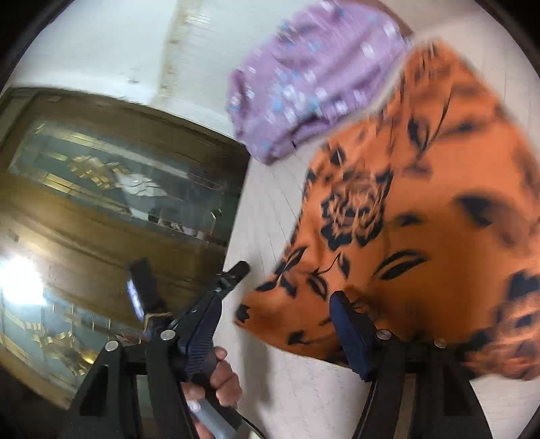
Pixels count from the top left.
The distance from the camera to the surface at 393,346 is 0.06 metres.
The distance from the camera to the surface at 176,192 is 0.88 metres.
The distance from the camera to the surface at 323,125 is 0.32 metres.
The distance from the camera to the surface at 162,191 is 0.84 metres.
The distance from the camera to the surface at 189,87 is 0.79 metres.
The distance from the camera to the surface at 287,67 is 0.34 metres.
